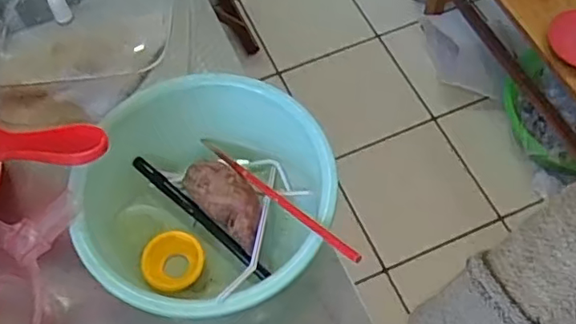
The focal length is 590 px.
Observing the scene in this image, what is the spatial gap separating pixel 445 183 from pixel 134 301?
1.189 meters

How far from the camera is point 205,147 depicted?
619 millimetres

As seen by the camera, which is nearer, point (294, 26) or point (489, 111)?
point (489, 111)

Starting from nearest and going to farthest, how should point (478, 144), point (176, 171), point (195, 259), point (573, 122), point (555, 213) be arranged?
point (555, 213)
point (195, 259)
point (176, 171)
point (573, 122)
point (478, 144)

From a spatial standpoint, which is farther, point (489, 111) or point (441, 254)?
point (489, 111)

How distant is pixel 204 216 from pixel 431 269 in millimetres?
878

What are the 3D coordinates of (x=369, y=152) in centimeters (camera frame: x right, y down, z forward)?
(21.5, -2.4, 155.8)

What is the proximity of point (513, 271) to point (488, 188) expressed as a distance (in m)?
1.236

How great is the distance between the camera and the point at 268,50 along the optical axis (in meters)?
1.719

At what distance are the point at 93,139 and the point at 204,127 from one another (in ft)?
0.448

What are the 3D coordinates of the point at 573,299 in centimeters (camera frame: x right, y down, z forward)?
(15.2, 7.3, 31.4)

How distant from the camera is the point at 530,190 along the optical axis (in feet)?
4.900

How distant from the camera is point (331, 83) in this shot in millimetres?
1649

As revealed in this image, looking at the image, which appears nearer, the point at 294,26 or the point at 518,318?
the point at 518,318

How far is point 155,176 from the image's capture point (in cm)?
58.3

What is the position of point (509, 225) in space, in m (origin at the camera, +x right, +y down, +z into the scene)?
(0.540, 0.156, 1.442)

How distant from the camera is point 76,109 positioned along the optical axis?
2.100 ft

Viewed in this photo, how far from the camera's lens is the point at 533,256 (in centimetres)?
33.2

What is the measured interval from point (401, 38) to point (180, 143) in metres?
1.165

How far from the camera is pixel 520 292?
33.2 cm

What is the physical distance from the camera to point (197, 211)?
559 mm

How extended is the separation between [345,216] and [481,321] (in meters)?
1.135

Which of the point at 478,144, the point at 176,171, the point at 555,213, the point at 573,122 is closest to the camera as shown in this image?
the point at 555,213
